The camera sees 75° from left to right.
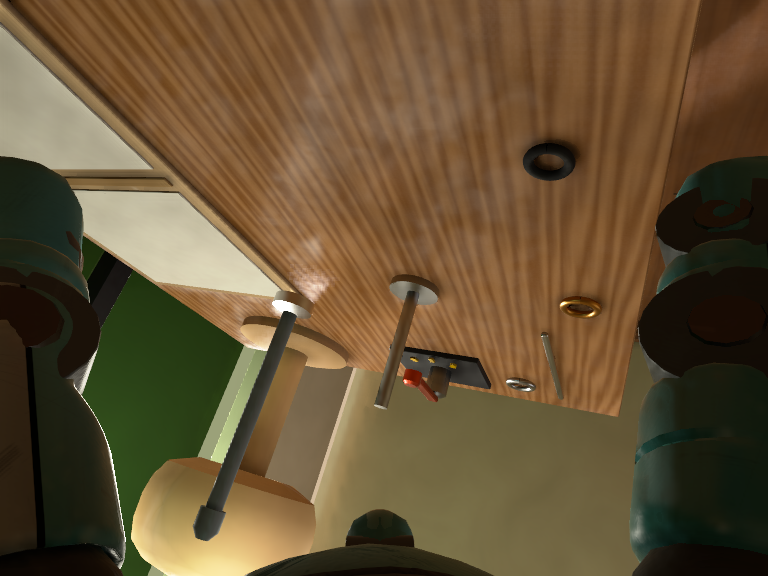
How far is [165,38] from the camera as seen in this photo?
1.246ft

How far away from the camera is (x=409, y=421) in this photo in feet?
8.116

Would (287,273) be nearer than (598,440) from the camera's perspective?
Yes

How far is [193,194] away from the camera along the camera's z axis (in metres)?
0.578

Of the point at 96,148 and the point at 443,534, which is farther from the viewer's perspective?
the point at 443,534

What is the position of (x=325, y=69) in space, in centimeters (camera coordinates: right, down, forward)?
(-4.2, -15.7, 36.2)

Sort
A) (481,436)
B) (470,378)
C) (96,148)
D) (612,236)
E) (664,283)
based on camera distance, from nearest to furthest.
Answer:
(664,283), (612,236), (96,148), (470,378), (481,436)

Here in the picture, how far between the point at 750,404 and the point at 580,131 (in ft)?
1.064

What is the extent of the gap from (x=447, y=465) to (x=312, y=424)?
648 millimetres

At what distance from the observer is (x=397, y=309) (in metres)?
0.738

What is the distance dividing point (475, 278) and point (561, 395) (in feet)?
1.276

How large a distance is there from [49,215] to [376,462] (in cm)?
249.4

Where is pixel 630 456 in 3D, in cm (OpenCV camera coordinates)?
(102.1, 69.8, 208.9)

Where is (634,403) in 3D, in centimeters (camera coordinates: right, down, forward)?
(108.2, 49.9, 217.9)

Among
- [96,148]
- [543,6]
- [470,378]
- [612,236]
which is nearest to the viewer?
[543,6]

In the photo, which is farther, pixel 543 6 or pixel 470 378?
pixel 470 378

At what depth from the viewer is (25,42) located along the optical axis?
1.372ft

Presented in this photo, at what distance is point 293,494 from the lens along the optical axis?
2.894 feet

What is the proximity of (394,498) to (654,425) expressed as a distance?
2448 millimetres

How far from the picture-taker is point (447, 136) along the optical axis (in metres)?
0.388

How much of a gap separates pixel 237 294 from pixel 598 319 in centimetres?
57.3

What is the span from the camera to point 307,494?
226.1 centimetres

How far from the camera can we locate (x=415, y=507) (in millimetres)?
2274
